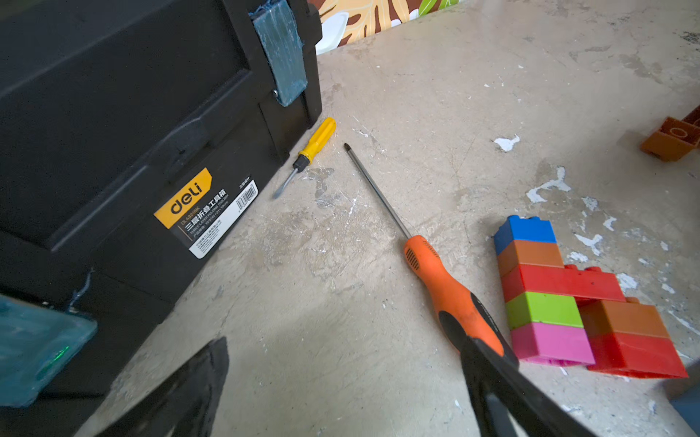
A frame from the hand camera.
When the gripper slides sideways to push the long blue brick at (x=526, y=229), which side of the gripper trails, left or right, from the camera's view? Left.
Which image direction, right or left, takes a centred tool toward the long blue brick at (x=526, y=229)? Right.
